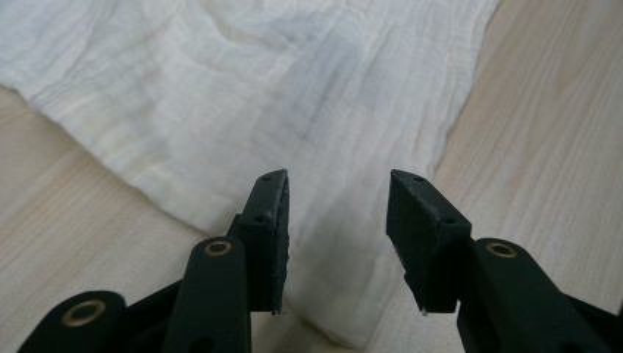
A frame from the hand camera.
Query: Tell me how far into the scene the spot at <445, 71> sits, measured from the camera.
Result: The depth is 16.8 cm.
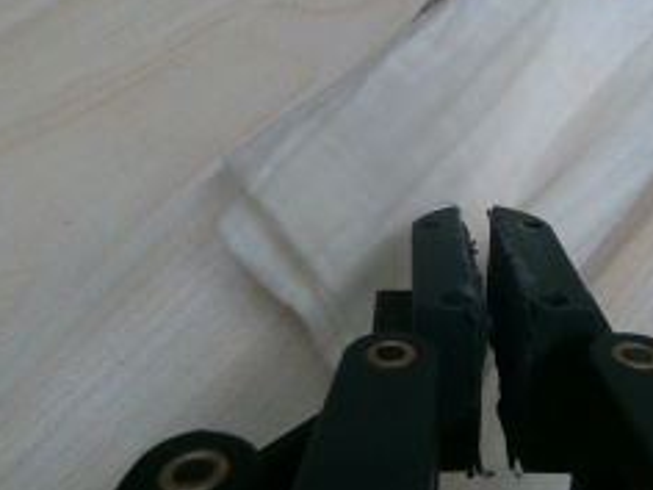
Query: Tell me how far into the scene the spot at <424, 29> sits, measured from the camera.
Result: The depth is 13.4 cm.
